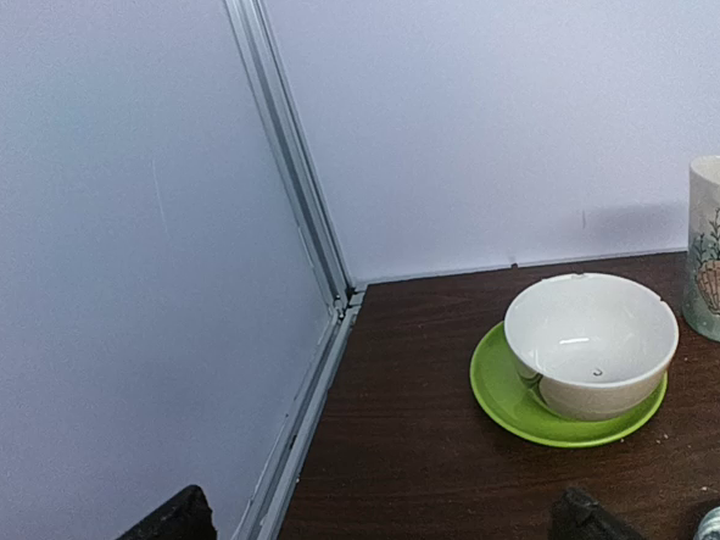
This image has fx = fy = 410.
If the green saucer at pixel x=503, y=395 were slid straight up to the top edge of the photo, would it still be in the left half?
1: no
2: yes
1: no

Would a gripper starting at the right edge of the image have more or less risk of hitting the green saucer at pixel x=503, y=395 than one at the left edge?
1: more
2: less
1: more

